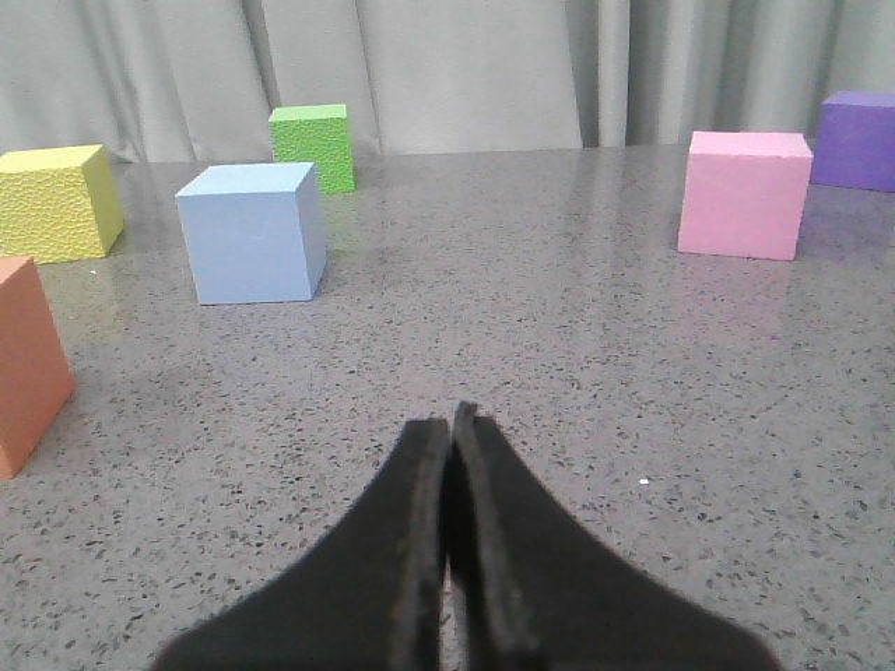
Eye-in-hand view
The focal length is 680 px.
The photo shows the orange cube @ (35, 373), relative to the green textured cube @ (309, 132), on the left.
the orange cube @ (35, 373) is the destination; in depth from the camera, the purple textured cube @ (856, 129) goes closer
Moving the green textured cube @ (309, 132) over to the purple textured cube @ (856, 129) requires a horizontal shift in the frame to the right.
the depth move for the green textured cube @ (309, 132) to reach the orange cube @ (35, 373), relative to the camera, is closer
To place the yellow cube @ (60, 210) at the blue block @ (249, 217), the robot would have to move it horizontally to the right in the image.
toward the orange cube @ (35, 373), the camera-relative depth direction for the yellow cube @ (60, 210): closer
